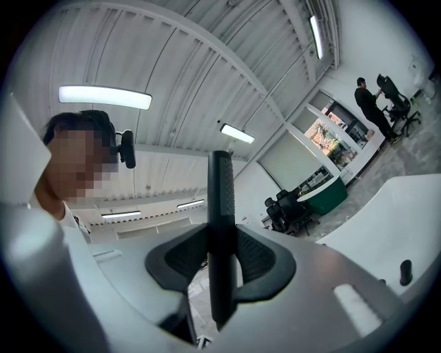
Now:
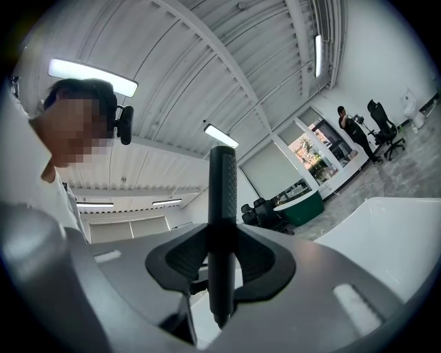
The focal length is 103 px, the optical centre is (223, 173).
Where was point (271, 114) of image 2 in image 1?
[282, 103]
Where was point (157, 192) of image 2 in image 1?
[181, 195]
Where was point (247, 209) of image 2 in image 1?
[271, 202]
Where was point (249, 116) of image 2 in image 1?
[260, 109]
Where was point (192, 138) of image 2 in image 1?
[209, 140]
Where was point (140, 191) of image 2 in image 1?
[165, 196]
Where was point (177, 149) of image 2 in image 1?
[196, 153]
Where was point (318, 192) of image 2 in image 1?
[339, 178]
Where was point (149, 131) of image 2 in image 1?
[168, 139]
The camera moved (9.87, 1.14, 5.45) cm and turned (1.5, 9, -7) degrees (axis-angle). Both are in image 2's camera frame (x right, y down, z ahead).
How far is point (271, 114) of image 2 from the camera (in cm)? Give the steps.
Match in image 1: (282, 103)
Lens distortion: too large to triangulate
Depth ≈ 258.5 cm
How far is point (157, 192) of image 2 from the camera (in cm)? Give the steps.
Match in image 1: (181, 195)
Lens distortion: too large to triangulate
Depth ≈ 302.4 cm
